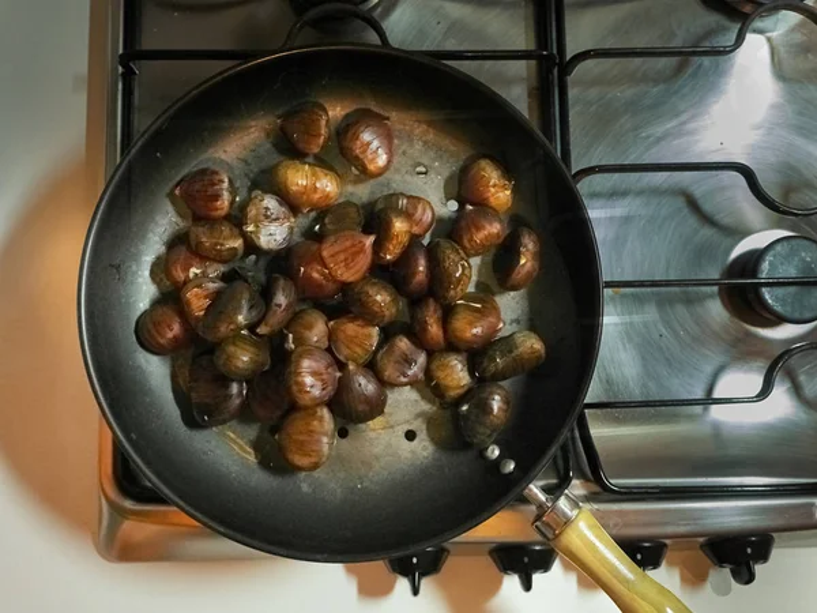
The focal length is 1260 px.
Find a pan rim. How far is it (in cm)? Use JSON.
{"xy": [200, 514], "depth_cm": 68.4}
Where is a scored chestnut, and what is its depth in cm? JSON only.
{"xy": [366, 142], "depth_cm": 73.3}
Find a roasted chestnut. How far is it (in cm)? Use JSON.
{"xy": [509, 356], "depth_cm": 72.8}
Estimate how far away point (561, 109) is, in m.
0.731
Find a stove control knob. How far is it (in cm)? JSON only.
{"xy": [740, 555], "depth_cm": 70.3}
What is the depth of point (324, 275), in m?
0.722
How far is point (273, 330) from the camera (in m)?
0.718
